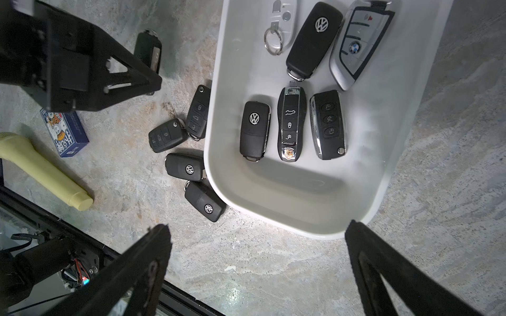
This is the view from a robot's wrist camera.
For the fingertips to be even with the blue card box @ (65, 131), the arm must advance 23.2 cm.
The blue card box @ (65, 131) is positioned to the gripper's left.
